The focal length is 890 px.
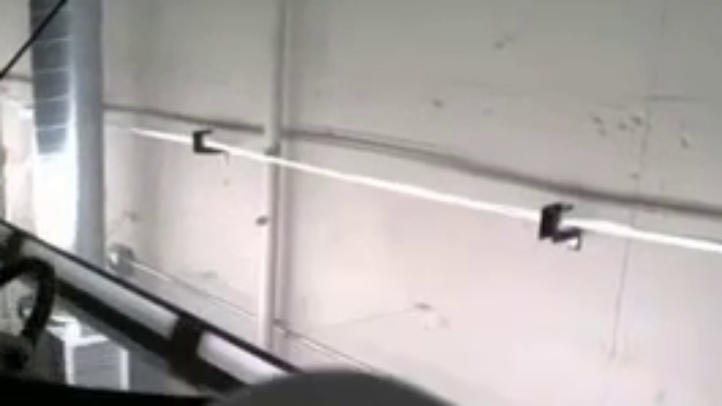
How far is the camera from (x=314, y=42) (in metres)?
2.772

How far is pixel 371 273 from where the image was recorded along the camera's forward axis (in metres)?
2.710

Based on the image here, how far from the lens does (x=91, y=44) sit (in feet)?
10.541

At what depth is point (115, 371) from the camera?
3.440m

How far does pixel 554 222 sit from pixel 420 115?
1.652ft

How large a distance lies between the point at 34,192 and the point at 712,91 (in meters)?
2.384

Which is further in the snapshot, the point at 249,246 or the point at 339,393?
the point at 249,246

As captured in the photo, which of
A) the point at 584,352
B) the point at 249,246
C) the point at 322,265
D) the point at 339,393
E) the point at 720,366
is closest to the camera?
the point at 339,393

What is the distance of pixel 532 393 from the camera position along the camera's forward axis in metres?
2.358

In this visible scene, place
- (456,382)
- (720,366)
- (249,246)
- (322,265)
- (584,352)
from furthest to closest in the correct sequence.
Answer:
(249,246), (322,265), (456,382), (584,352), (720,366)

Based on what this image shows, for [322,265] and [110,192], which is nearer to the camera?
[322,265]

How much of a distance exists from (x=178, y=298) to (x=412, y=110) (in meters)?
1.355

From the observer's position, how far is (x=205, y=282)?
3281 millimetres

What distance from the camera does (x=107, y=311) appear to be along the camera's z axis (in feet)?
8.200

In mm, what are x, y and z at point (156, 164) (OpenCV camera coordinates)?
(-798, -148, 3408)

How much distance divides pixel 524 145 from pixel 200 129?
1.345 meters

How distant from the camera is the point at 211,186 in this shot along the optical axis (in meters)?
3.191

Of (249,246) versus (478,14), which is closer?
(478,14)

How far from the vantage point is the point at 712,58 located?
6.526ft

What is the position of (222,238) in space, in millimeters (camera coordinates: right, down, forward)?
(-509, 130, 3189)

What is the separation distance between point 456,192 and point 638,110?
540 millimetres

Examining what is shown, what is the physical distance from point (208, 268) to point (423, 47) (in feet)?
4.079

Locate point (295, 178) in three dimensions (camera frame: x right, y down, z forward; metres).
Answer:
(-0.219, -0.076, 2.895)
